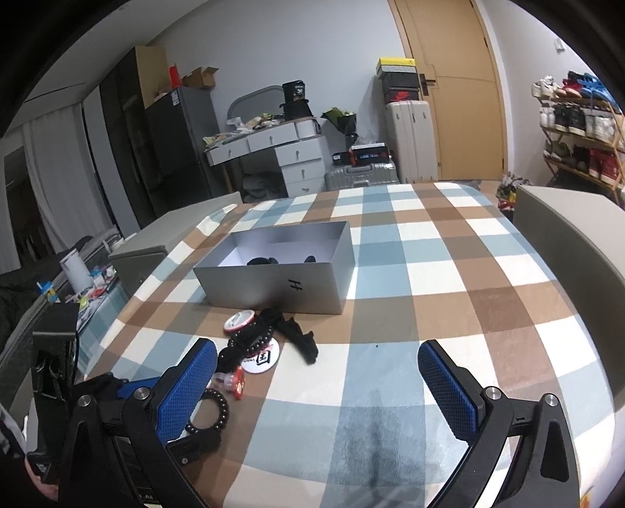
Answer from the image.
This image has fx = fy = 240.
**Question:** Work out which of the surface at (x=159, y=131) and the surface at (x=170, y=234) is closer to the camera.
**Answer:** The surface at (x=170, y=234).

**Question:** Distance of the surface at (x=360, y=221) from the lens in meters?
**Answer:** 0.43 m.

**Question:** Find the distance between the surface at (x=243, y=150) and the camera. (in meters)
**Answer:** 1.65 m.

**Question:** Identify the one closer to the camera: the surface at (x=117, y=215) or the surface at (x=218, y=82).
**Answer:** The surface at (x=218, y=82).

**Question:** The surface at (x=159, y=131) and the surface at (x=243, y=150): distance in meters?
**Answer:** 0.94 m.

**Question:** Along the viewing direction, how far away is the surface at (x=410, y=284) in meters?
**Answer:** 0.26 m.

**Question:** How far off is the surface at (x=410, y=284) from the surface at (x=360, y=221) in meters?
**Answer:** 0.21 m.

